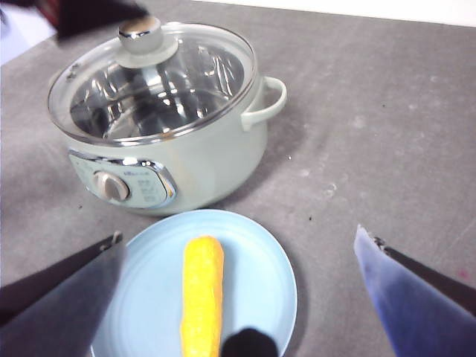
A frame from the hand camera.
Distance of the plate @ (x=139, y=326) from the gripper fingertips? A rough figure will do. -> 10 inches from the fingertips.
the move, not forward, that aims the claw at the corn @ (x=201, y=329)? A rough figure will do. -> Go 1 inch left and 6 inches down.
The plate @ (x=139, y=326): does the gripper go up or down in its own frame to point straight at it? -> It's down.
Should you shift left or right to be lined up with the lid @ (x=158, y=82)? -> From what I can see, left.
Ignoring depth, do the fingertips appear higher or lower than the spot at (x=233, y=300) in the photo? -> In the photo, the fingertips appear higher than the spot at (x=233, y=300).
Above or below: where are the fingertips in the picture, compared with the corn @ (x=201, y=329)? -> In the picture, the fingertips are above the corn @ (x=201, y=329).
